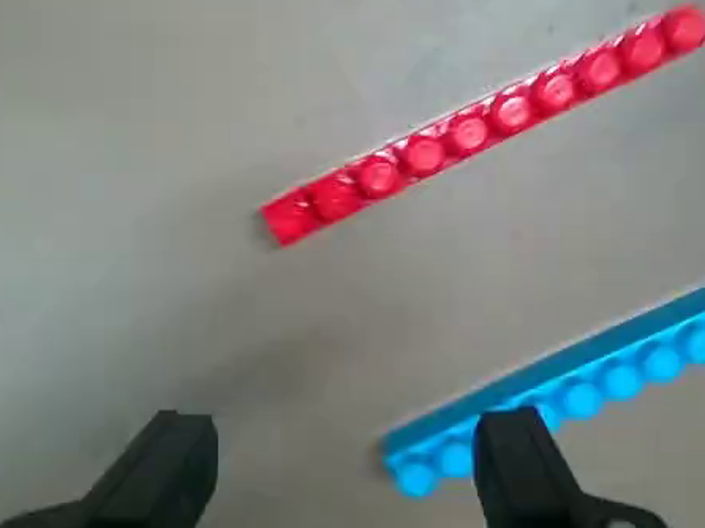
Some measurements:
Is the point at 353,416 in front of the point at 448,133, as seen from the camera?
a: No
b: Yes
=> a
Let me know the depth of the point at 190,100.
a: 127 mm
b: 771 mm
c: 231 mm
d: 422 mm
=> d
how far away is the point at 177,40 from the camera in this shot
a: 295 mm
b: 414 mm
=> b
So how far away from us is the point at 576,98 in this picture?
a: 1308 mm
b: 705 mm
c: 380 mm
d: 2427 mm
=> c
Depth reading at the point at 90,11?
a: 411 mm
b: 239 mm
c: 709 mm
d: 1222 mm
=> a
